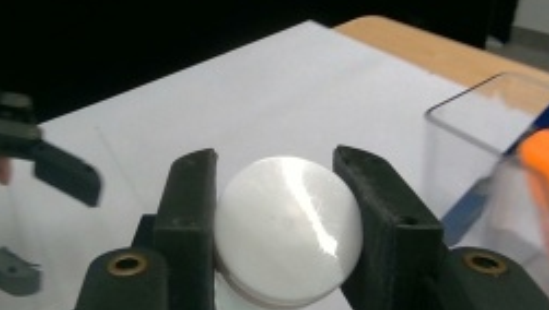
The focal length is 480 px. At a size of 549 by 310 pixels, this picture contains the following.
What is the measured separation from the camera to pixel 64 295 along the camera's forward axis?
0.299m

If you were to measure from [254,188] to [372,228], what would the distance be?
2.2 centimetres

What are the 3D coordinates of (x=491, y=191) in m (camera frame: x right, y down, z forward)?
(0.095, 0.016, 0.219)

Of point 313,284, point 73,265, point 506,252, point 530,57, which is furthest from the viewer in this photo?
point 530,57

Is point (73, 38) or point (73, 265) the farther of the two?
point (73, 38)

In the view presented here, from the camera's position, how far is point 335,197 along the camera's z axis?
8.9 cm

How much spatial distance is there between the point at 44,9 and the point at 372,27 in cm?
54.0

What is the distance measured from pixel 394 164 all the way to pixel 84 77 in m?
0.687

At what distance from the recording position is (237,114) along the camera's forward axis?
0.452m

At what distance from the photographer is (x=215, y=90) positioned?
496mm

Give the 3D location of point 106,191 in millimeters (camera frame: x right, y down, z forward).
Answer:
(-140, 30, 383)

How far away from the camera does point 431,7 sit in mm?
1366

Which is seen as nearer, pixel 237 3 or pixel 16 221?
pixel 16 221

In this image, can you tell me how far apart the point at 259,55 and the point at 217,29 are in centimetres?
49.4

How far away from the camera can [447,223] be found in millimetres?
255

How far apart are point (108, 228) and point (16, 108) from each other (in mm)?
134

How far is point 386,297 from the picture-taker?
0.079m

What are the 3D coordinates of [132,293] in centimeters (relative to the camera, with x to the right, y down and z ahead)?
(-1.9, 1.8, 6.1)

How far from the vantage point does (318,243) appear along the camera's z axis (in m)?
0.084

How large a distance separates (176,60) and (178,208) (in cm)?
93.8

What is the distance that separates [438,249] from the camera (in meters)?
0.077

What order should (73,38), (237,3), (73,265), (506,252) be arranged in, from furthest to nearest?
(237,3) → (73,38) → (73,265) → (506,252)

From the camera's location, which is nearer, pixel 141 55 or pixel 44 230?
pixel 44 230
